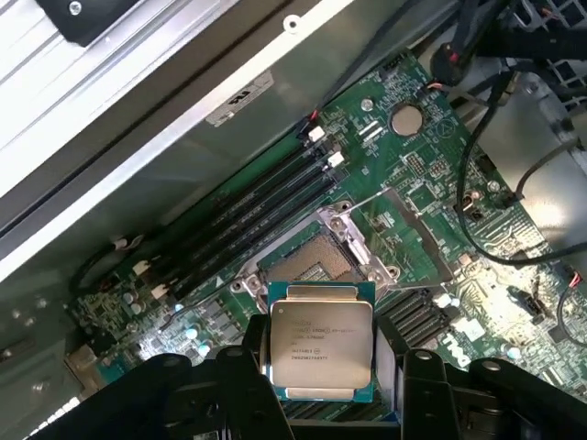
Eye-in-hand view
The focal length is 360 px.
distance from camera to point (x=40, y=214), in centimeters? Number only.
10.4
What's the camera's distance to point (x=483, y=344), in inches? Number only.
9.9
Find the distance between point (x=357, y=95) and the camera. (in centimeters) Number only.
24.5
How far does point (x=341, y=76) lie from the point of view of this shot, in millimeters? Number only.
214
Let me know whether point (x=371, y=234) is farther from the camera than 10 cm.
Yep
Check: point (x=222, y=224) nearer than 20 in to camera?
Yep
